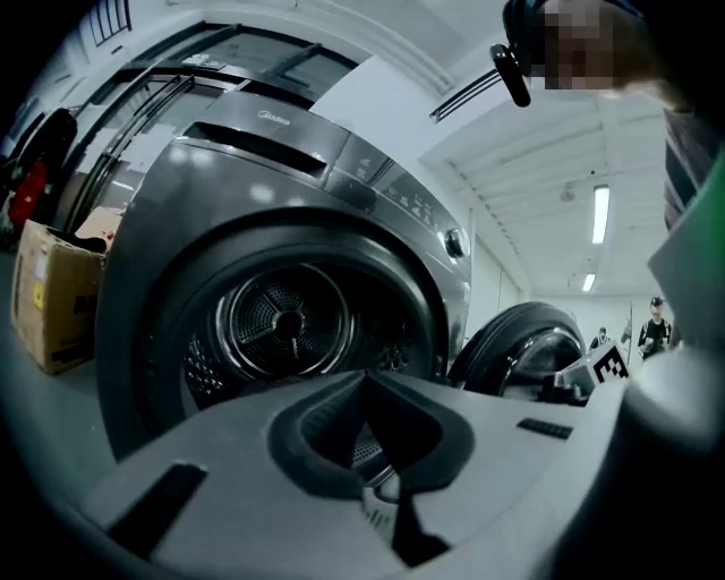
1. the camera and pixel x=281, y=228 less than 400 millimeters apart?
yes
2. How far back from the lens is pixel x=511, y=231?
2431 millimeters from the camera.
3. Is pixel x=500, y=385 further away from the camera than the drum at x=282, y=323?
no
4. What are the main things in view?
A dark front-loading laundry machine with its door open, a cardboard box, a black-and-white marker, windows, ceiling lights, people and part of a gripper.
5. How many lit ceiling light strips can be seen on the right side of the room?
Two.
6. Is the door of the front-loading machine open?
Yes, its round door is swung open to the right.
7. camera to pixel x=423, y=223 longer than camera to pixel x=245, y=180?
yes
